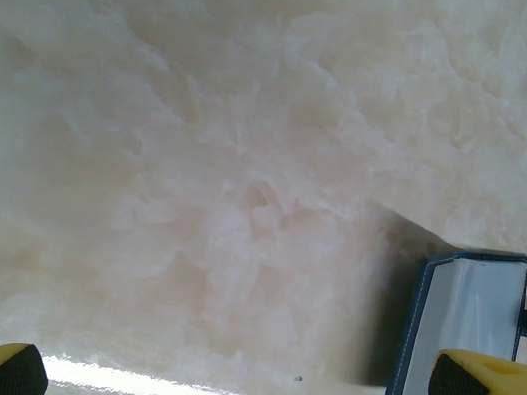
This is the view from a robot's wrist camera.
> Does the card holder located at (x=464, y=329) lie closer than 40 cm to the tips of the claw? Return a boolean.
true
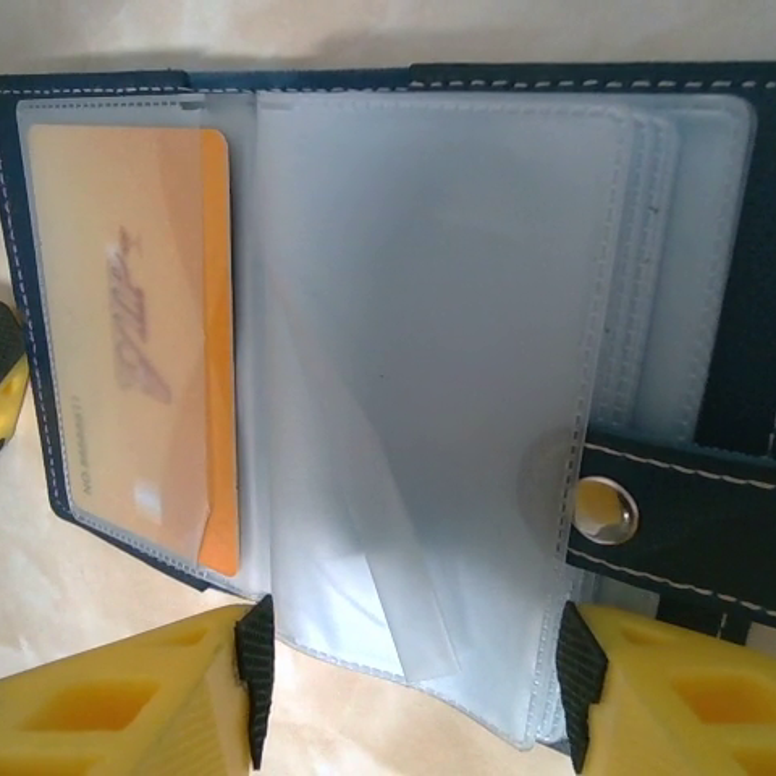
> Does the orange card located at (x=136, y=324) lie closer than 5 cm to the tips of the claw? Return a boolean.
false
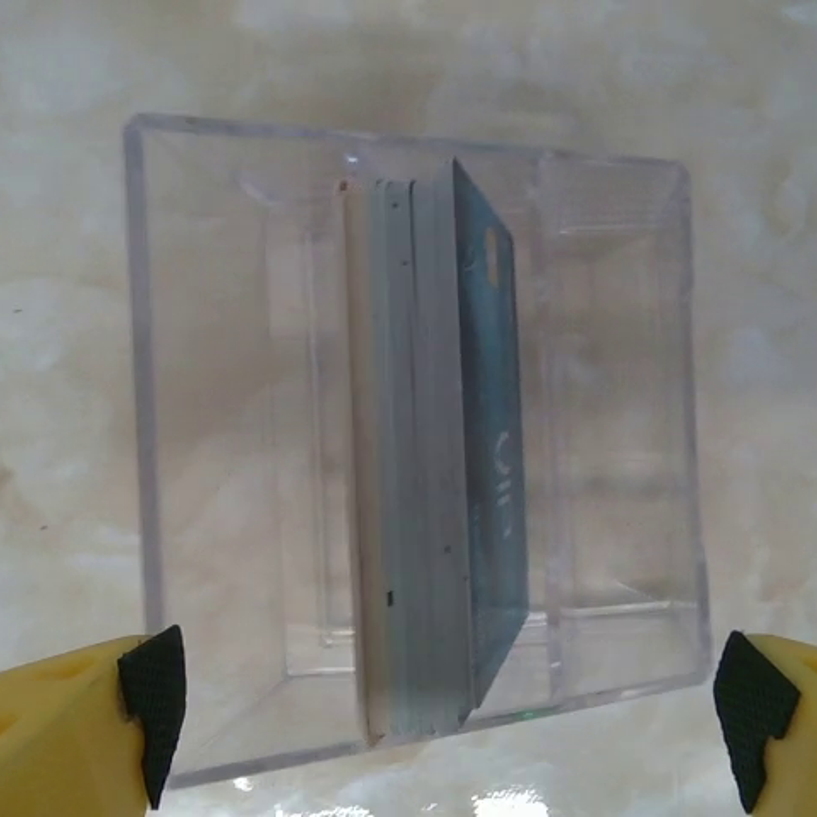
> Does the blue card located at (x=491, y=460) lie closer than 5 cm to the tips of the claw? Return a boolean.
true
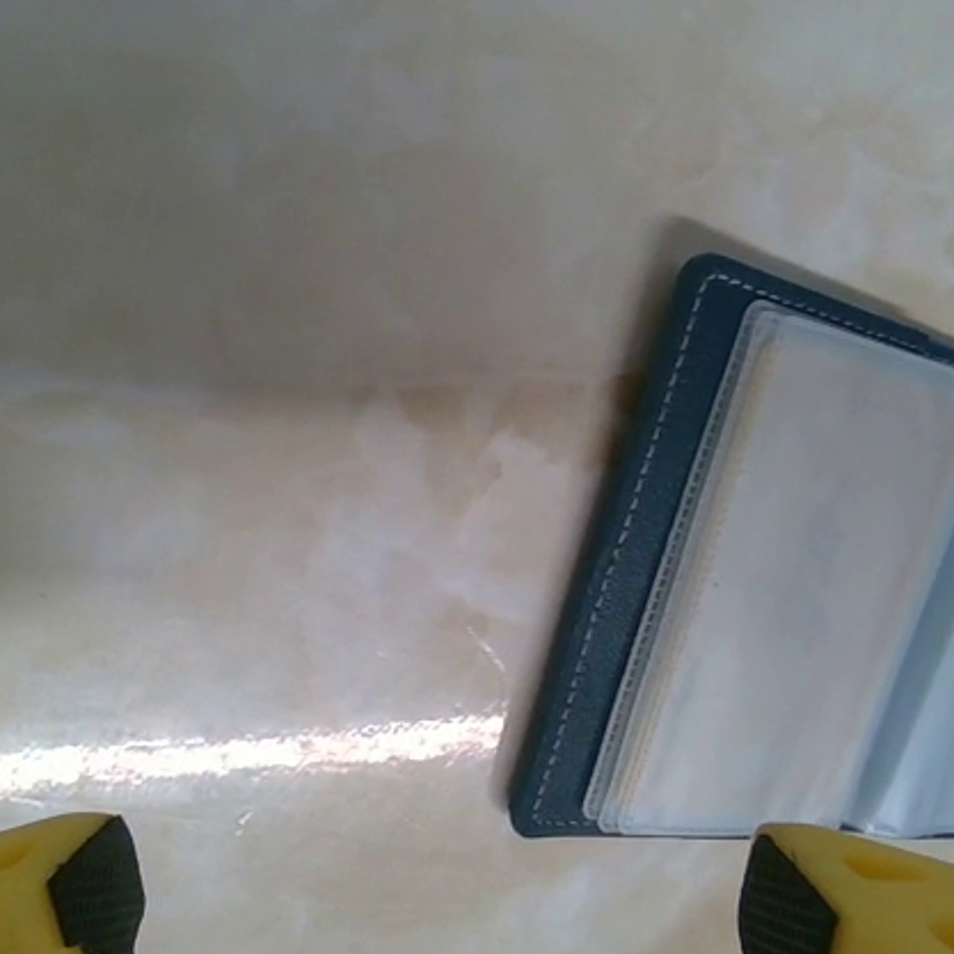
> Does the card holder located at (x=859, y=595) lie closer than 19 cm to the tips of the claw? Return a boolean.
true
